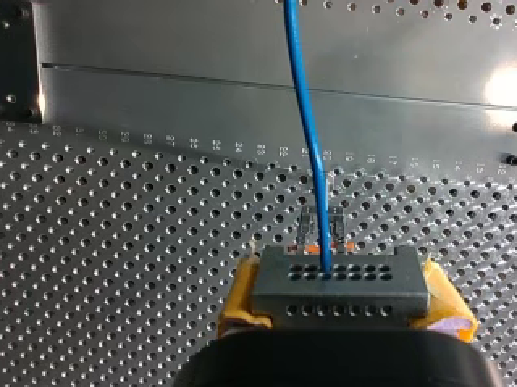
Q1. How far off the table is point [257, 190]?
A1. 0.0 cm

